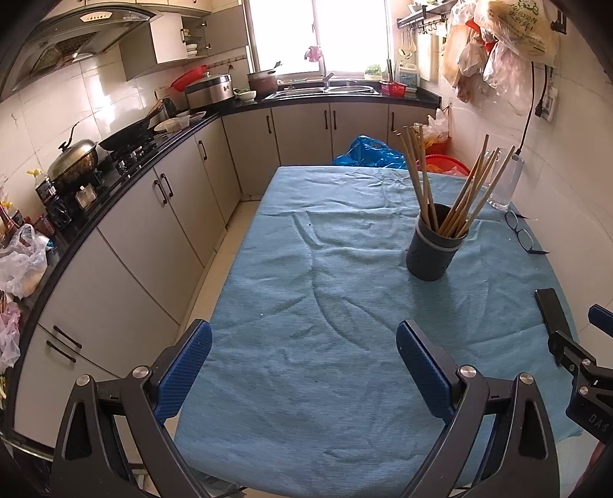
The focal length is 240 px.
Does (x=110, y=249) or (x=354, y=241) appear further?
(x=110, y=249)

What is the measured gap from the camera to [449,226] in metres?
0.311

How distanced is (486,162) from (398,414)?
35.9cm

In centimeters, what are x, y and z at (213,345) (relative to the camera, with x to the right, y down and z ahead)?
(-12.9, 12.7, 30.0)

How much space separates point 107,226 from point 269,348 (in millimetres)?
750

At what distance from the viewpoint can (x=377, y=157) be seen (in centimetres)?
86.4

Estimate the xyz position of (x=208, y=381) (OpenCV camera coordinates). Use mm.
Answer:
(-128, 168, 263)

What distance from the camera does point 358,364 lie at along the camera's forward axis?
272 millimetres

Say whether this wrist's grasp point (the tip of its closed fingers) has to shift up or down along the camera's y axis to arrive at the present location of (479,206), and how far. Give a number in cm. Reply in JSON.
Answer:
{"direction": "up", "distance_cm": 10.3}

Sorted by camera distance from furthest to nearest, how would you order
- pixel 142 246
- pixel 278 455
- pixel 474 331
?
pixel 142 246, pixel 474 331, pixel 278 455

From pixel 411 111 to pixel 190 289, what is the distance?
1.669 metres

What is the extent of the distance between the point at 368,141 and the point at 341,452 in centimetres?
104.7

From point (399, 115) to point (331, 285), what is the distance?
4.418ft

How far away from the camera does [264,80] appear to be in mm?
1375

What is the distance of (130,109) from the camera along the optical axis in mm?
1011

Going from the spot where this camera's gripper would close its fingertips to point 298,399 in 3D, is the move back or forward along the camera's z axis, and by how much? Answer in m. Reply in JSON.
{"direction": "forward", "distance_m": 0.115}

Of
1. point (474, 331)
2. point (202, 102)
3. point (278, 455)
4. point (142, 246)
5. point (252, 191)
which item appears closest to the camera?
point (278, 455)

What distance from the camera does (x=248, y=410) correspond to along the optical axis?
0.237 metres

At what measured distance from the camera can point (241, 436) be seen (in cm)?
21.3

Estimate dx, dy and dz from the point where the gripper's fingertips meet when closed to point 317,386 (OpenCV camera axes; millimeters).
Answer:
(15, 125, 126)

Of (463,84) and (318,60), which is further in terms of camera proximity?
(318,60)

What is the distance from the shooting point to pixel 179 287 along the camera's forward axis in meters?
1.069

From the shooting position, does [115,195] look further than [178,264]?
No

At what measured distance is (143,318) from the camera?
0.791m

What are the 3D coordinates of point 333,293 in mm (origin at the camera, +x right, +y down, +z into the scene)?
(42, 57, 349)

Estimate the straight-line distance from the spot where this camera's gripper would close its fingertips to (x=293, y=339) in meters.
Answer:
0.191

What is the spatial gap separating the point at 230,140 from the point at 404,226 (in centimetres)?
145.3
